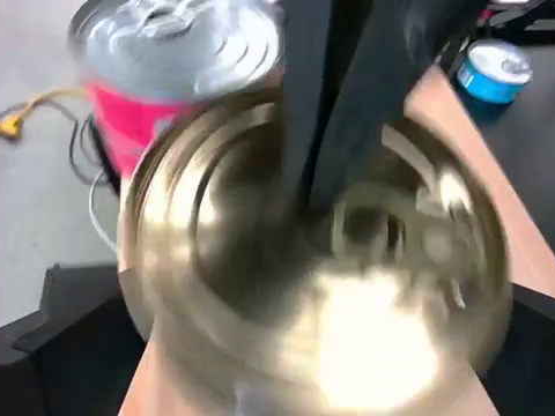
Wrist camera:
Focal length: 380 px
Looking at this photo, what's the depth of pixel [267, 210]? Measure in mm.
It's roughly 94 millimetres from the lens.
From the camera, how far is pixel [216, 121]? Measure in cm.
The depth is 9.9 centimetres.
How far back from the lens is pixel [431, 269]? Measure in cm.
The camera is 8.8 centimetres from pixel [431, 269].
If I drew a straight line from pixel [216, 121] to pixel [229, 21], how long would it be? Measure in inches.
Somewhere around 3.1 inches.
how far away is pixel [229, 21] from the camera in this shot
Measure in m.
Roughly 0.156 metres.
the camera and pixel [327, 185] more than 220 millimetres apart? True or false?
False.
